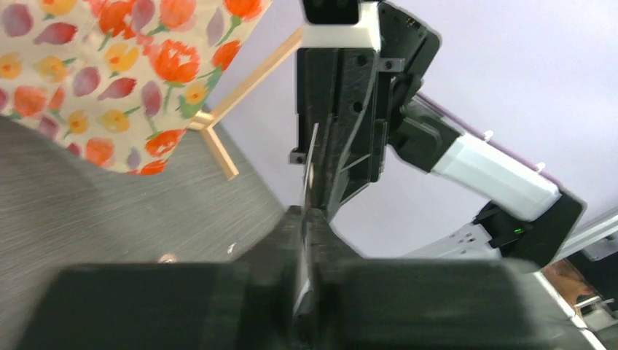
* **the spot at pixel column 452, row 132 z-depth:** 33.5 centimeters
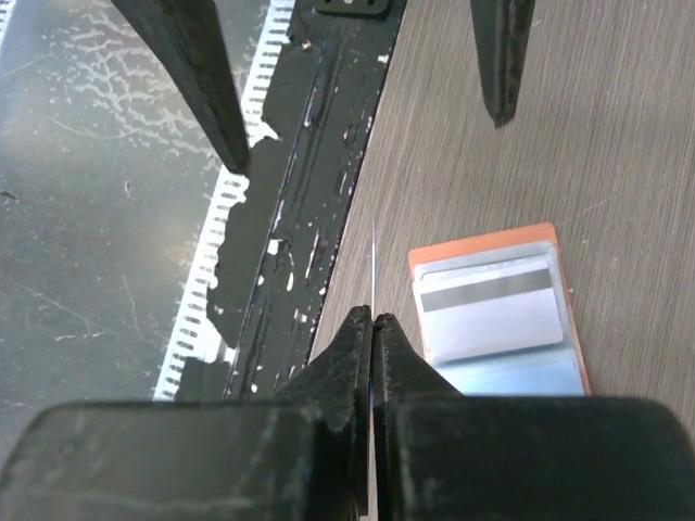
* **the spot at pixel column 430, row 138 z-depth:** 35.8 centimeters
